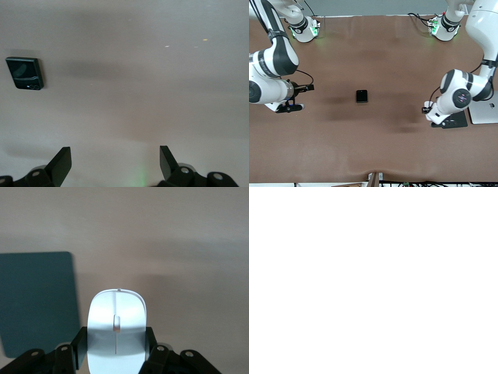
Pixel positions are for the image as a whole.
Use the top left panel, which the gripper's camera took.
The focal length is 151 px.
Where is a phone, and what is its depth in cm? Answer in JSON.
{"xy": [25, 72], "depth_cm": 37.3}
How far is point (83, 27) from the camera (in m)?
0.325
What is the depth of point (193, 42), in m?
0.325
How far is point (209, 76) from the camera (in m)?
0.360
